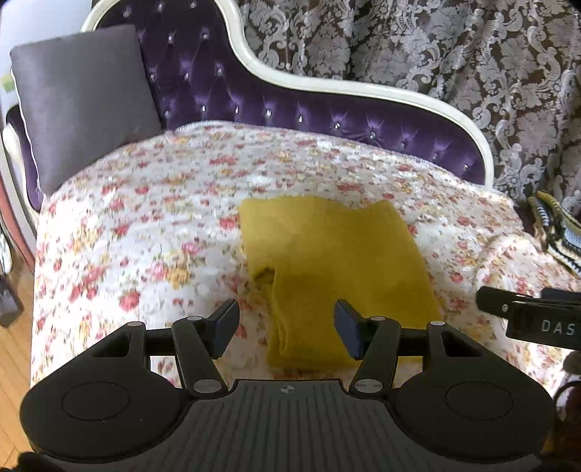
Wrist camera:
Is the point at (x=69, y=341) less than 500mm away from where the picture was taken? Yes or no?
yes
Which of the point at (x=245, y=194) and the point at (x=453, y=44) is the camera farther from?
the point at (x=453, y=44)
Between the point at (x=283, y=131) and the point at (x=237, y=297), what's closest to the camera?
the point at (x=237, y=297)
